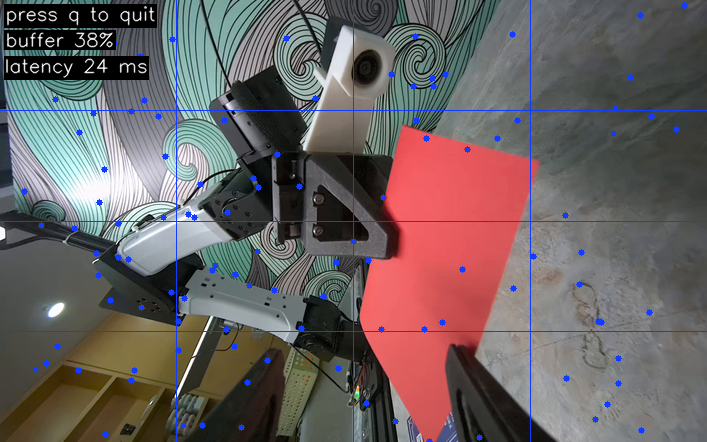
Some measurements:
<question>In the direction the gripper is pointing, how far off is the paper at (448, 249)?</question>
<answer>~0.022 metres.</answer>
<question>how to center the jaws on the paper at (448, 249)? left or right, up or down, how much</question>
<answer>0.035 metres right / 0.033 metres up.</answer>
